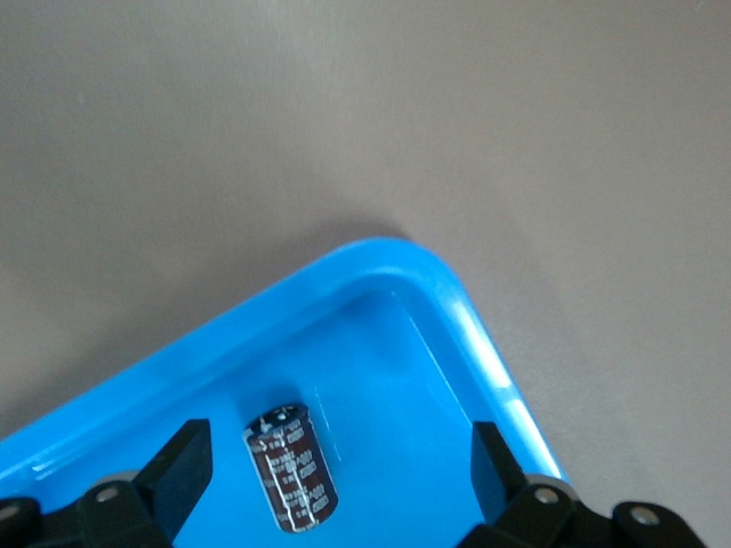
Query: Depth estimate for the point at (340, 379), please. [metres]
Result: In camera coordinates, the point at (340, 379) has a depth of 0.204 metres.
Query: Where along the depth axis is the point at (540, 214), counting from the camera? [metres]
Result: From the viewpoint of this photo, the point at (540, 214) is 0.202 metres away.
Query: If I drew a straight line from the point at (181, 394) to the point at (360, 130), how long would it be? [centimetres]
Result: Between the point at (181, 394) and the point at (360, 130), the distance is 14.1 centimetres.
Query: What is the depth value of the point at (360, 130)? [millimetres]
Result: The camera is separated from the point at (360, 130) by 195 millimetres.
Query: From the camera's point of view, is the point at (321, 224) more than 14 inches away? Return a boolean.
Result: false
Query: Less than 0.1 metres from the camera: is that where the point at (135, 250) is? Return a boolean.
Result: false
